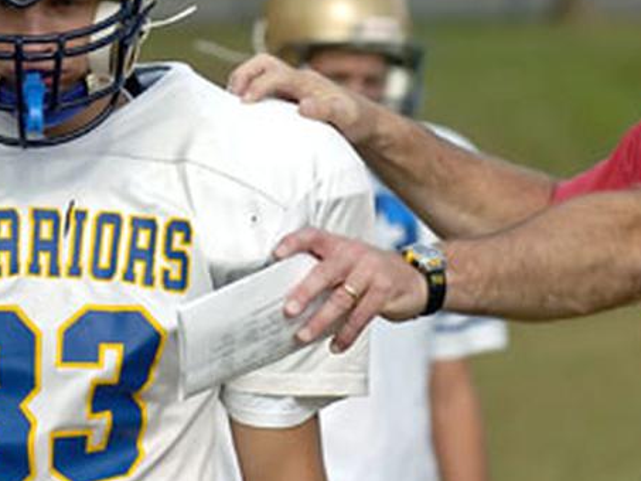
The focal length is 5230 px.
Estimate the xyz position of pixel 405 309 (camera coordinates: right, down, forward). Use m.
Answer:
(0.12, 0.09, 7.15)

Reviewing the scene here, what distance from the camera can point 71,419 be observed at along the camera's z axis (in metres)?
7.39

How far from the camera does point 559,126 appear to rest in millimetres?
38192

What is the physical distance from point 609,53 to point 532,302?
35551mm

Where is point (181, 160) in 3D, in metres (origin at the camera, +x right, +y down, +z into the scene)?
(-0.20, -0.12, 7.58)

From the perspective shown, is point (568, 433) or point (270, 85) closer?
point (270, 85)

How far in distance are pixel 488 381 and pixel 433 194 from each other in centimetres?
1602

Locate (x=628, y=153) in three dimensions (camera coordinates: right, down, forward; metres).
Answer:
(0.54, -0.15, 9.22)

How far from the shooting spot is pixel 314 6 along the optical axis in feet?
42.6

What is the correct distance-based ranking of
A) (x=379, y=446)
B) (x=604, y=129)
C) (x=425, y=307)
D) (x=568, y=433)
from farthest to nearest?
1. (x=604, y=129)
2. (x=568, y=433)
3. (x=379, y=446)
4. (x=425, y=307)

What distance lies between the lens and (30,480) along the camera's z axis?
741cm

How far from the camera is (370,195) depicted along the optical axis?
7.71m

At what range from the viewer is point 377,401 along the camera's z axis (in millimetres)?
12022

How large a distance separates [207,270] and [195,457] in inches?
12.2

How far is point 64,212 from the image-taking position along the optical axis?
24.6 ft

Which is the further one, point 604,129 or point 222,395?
point 604,129

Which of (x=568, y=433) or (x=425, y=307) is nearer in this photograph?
(x=425, y=307)

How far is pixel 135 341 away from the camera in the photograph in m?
7.38

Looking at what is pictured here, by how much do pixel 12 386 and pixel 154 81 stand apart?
692 millimetres

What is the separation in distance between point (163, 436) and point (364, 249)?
629 millimetres

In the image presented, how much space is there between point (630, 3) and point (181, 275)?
46.1 meters

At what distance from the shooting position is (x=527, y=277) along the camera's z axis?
7.60 m

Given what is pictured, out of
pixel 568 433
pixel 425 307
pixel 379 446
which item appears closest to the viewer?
pixel 425 307
